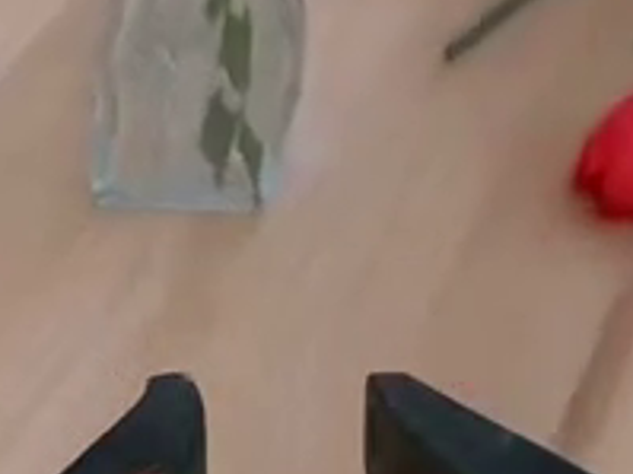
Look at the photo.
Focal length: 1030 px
The distance from the camera to the spot at x=567, y=170 is thirty-four centimetres.
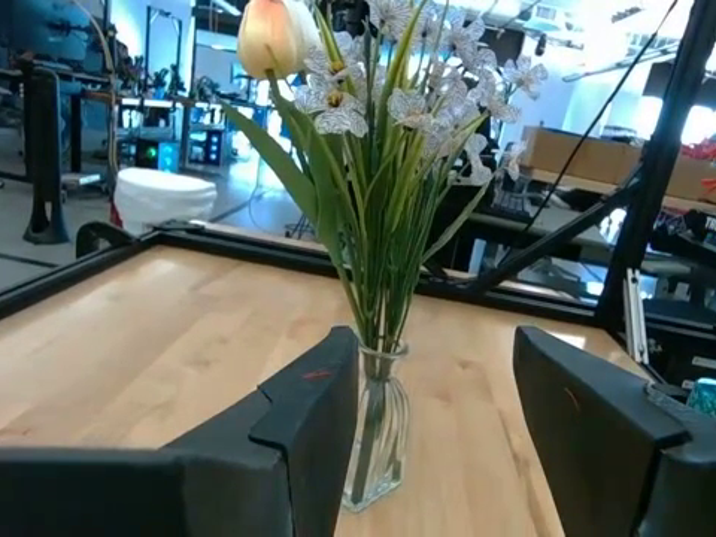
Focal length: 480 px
The distance from the camera to the spot at x=355, y=406 is ten centimetres.
